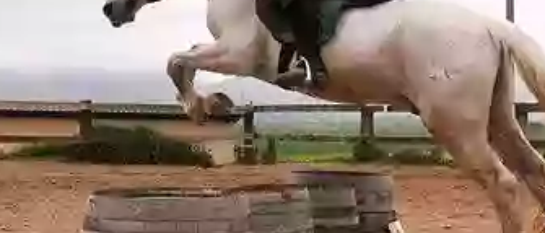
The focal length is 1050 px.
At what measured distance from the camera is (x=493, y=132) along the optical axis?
5.27 meters

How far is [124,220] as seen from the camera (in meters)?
4.10

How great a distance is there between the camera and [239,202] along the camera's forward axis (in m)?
4.26

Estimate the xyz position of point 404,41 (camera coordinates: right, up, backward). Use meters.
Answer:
(0.61, 0.35, -4.85)

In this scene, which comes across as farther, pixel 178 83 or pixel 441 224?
pixel 441 224

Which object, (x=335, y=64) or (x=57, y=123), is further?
(x=57, y=123)

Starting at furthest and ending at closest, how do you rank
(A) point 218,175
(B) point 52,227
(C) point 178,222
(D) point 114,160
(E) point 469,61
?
(D) point 114,160, (A) point 218,175, (B) point 52,227, (E) point 469,61, (C) point 178,222

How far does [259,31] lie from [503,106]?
4.09 feet

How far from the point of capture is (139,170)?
15004mm

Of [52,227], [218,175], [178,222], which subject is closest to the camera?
[178,222]

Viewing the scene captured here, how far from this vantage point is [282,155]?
18503 mm

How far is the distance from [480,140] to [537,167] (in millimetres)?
490

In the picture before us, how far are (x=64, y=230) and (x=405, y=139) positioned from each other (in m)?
9.52

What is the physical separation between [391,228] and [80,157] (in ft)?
41.0

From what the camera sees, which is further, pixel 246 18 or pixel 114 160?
pixel 114 160

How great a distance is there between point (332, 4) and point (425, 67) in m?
0.54

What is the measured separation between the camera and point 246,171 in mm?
14836

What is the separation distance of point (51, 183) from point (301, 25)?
780cm

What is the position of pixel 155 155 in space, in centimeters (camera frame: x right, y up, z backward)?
(-191, -63, -1725)

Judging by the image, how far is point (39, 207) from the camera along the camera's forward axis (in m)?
9.20

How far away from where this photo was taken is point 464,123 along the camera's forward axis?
4.88 m

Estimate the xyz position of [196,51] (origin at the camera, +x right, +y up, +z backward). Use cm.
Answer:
(-38, 32, -518)

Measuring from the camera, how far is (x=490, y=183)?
4987 mm
